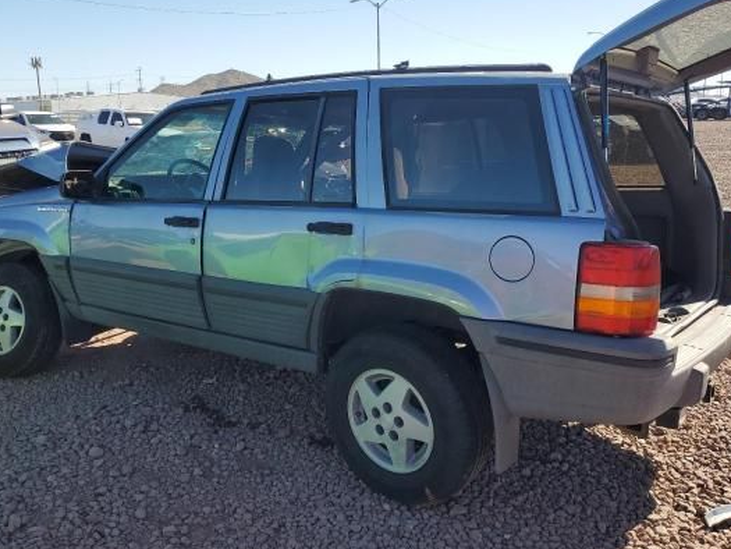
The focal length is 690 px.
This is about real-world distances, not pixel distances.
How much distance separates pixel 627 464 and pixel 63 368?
366 centimetres

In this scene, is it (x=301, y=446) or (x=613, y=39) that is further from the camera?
(x=301, y=446)

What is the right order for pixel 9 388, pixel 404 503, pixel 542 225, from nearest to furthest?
1. pixel 542 225
2. pixel 404 503
3. pixel 9 388

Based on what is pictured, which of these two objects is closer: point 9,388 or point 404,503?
point 404,503

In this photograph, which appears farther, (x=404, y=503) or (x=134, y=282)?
(x=134, y=282)

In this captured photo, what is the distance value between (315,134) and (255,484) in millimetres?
1716

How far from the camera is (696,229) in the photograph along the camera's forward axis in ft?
12.1

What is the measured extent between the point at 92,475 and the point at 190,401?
0.90 metres

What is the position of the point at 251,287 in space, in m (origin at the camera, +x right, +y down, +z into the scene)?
(-0.58, 0.07, 3.46)

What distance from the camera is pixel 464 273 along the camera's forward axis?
108 inches

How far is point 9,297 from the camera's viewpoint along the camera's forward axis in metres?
4.49

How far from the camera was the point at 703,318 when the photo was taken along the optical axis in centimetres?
323

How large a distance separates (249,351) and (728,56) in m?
2.73

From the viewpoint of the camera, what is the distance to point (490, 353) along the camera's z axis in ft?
8.97

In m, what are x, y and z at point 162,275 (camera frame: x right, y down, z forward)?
(-1.15, 0.00, 3.84)

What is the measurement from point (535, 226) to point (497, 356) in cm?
53

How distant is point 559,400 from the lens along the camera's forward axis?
2662 millimetres

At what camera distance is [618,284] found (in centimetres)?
248

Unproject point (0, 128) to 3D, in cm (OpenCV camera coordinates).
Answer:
(-420, -167, 777)

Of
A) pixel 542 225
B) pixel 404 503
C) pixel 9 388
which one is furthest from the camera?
pixel 9 388

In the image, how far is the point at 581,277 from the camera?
253 cm

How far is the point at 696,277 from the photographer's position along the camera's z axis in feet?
12.0

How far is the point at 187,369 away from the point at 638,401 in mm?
3080
